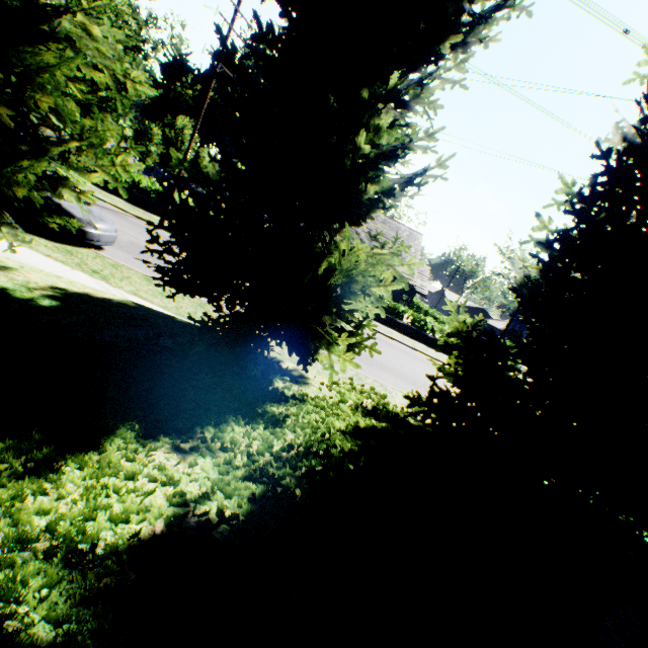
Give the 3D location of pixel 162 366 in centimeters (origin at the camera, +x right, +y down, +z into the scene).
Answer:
(-203, 53, 407)

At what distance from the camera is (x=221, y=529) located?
2.19 metres

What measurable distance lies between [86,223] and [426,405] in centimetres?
1047

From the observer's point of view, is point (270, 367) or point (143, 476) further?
point (270, 367)

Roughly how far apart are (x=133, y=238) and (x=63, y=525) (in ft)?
46.6

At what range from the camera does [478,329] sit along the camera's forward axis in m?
5.63

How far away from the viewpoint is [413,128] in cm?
474

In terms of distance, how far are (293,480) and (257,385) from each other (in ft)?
5.68

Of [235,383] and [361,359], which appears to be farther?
[361,359]

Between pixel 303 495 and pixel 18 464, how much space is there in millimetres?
1839

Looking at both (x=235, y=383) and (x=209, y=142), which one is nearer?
(x=235, y=383)

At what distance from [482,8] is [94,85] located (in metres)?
6.44

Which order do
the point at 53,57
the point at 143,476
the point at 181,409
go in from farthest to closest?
the point at 53,57 → the point at 181,409 → the point at 143,476

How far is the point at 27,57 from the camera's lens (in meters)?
3.98

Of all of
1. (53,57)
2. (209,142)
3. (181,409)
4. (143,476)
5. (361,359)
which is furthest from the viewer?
(209,142)

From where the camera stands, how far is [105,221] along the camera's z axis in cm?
1021

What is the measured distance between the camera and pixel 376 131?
3.81 meters

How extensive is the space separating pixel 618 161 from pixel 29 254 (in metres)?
11.6

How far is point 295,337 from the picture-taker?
16.1ft

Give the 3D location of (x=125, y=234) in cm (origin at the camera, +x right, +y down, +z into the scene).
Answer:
(-836, -376, 1361)

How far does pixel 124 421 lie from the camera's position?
284 centimetres

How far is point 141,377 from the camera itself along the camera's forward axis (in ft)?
12.1

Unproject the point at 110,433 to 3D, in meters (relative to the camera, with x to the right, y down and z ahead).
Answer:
(-1.76, 0.91, 2.67)
